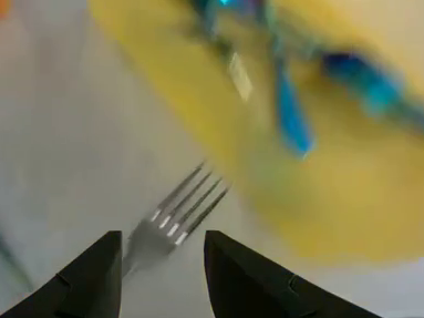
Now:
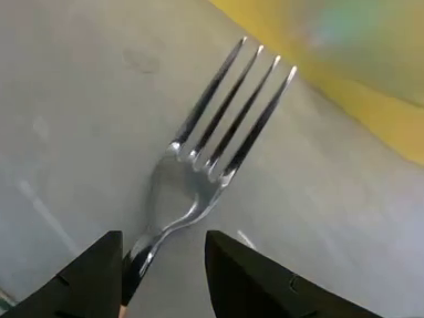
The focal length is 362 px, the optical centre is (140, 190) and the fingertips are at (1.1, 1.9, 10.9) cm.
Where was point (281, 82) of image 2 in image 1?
[223, 192]
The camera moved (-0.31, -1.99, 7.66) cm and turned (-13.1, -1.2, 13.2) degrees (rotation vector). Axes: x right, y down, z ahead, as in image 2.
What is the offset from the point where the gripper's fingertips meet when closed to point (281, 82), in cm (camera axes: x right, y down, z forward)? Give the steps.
Match in image 1: (223, 192)
Lens distortion: small
With the camera's turn undone = (223, 192) rotated by (13.1, 1.2, -13.2) degrees = (222, 87)
Shift in x = 222 - 281 = -59 px
Pixels from centre = 222 - 140 = 82 px
Depth = (focal length * move right - pixels from centre * move ahead) / shift = (362 * (-0.31) - 82 * 7.66) / (-59) = (-112.22 - 628.12) / (-59) = -740.34 / (-59) = 12.5 cm
Right of the camera = (x - centre x) * depth / focal length = (281 - 140) * 12.5 / 362 = 4.9 cm
Down from the camera = (y - centre y) * depth / focal length = (82 - 190) * 12.5 / 362 = -3.7 cm
Offset = (right, down, depth) - fingertips = (4.9, -3.7, 12.5) - (1.1, 1.9, 10.9) = (3.8, -5.6, 1.6) cm
Is that point where the fingertips would close? no
